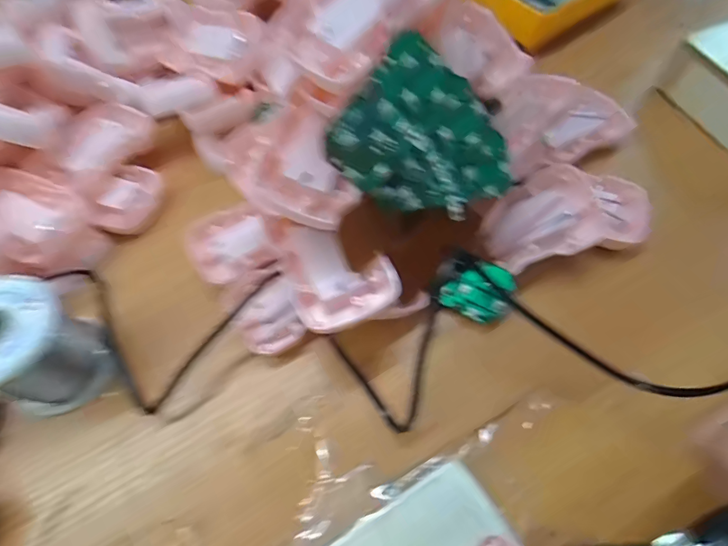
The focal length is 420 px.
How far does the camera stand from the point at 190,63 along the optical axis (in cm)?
34.4

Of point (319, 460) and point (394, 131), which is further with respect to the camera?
point (319, 460)

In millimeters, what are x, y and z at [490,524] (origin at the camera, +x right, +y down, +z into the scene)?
(65, 128, 217)

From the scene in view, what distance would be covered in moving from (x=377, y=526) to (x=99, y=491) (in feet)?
0.505

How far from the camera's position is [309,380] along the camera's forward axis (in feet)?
0.864

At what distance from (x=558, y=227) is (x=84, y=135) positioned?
1.161ft

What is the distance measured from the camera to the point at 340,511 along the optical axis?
8.80 inches

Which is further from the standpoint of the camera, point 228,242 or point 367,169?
point 228,242

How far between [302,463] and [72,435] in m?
0.140

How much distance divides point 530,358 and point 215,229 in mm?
225

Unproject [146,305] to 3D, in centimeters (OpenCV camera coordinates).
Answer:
(-14.6, 2.2, 28.2)

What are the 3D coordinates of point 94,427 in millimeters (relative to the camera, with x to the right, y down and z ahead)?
(-162, 93, 253)

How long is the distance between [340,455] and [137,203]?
23.3 cm

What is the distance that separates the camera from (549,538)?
0.723ft

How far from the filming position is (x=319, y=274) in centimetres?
23.4

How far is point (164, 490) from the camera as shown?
232mm

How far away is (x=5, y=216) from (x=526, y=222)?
1.133 ft

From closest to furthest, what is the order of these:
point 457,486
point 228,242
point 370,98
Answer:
point 370,98, point 457,486, point 228,242

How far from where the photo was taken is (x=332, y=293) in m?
0.231

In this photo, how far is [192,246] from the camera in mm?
292

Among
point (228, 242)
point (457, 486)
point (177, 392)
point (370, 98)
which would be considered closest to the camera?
point (370, 98)

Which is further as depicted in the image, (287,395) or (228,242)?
(228,242)

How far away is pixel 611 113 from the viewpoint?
34.1 centimetres
